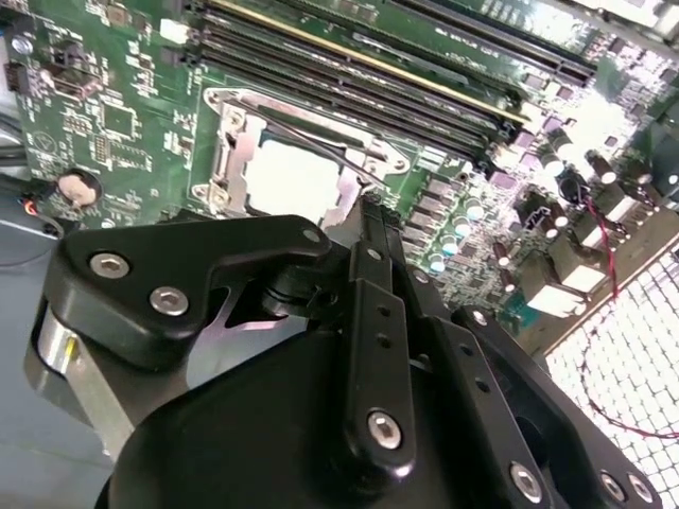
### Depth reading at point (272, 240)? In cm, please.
I'd say 10.1 centimetres.

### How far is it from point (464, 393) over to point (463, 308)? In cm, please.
Roughly 4.5 centimetres.

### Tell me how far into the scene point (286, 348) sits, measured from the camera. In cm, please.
Around 8.0 centimetres.

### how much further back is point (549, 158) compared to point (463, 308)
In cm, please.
Approximately 7.5 centimetres.

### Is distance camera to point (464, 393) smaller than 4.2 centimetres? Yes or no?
No.

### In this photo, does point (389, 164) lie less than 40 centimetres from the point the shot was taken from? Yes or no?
Yes.

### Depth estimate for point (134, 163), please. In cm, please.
Maybe 22.4 centimetres.

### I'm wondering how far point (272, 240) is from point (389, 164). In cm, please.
I'd say 12.1 centimetres.

